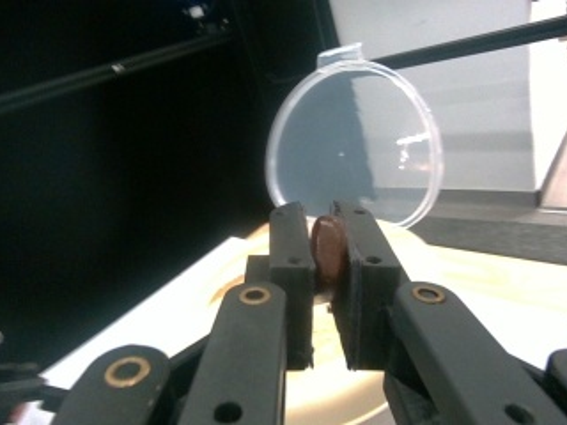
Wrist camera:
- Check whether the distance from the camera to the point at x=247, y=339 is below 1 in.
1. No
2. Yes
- 1
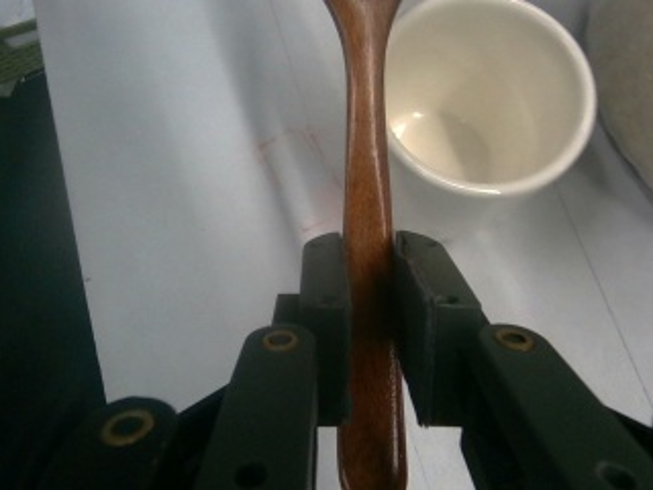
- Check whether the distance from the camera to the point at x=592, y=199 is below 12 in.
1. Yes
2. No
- 1
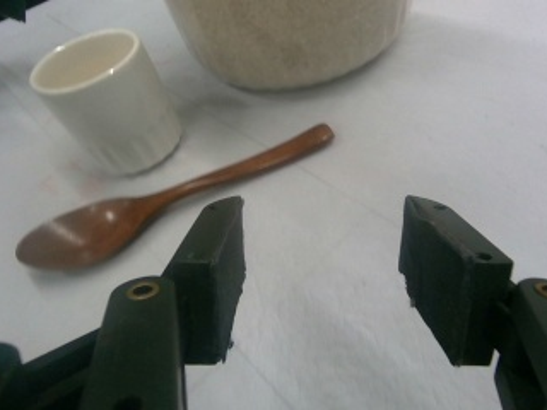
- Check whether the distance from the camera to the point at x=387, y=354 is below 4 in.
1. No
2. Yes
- 1
